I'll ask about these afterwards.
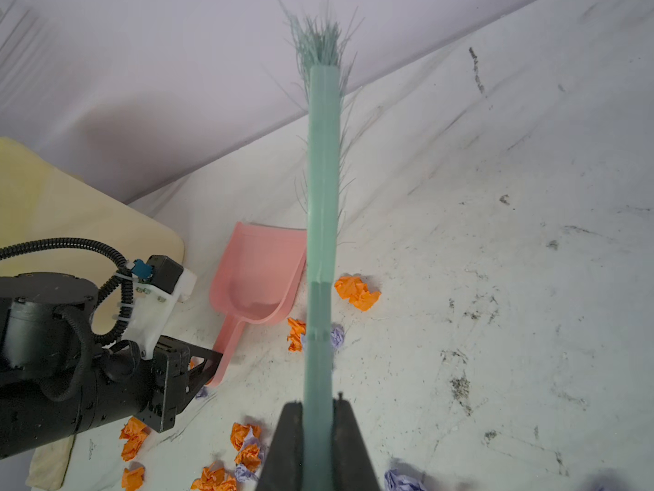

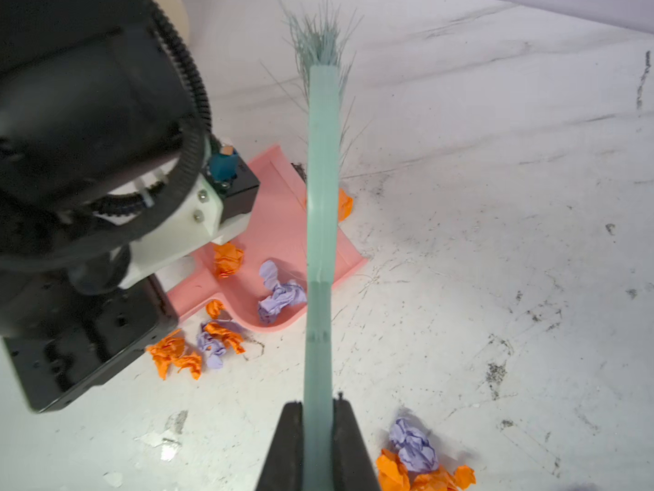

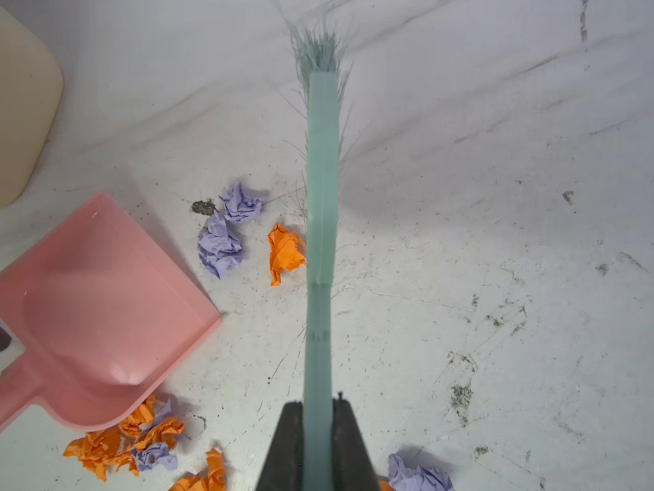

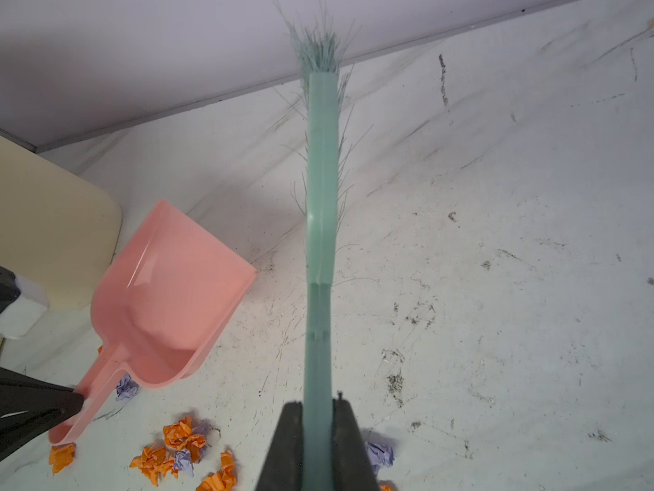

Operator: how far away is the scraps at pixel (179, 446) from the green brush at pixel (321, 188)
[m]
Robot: 0.370 metres
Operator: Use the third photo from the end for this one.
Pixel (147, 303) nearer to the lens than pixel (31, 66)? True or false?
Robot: false
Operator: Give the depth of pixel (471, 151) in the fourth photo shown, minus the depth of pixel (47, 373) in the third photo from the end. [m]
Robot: 0.203 metres
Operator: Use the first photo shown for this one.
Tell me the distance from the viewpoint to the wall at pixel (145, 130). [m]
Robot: 0.564 metres
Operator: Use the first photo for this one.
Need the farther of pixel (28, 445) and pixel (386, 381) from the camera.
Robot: pixel (386, 381)
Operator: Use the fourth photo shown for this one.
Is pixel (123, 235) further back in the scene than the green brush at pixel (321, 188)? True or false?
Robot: true
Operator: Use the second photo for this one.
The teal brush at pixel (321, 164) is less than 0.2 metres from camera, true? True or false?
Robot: true
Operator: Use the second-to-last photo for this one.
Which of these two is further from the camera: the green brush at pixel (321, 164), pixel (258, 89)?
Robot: pixel (258, 89)
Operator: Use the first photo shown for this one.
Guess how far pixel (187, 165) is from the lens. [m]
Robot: 0.649 metres
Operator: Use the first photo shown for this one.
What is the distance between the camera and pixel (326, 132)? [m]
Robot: 0.094 metres
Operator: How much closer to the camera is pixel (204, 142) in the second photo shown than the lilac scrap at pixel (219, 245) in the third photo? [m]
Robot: 0.180 metres
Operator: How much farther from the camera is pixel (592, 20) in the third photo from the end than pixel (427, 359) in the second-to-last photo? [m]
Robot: 0.118 metres
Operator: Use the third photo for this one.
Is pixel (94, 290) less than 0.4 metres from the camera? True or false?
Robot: true
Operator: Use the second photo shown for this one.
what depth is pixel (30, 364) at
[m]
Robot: 0.141 metres
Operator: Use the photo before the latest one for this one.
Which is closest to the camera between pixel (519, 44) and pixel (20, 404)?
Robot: pixel (20, 404)
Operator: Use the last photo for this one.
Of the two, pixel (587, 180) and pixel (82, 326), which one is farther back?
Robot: pixel (82, 326)
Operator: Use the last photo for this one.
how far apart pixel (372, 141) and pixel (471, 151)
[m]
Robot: 0.111 metres
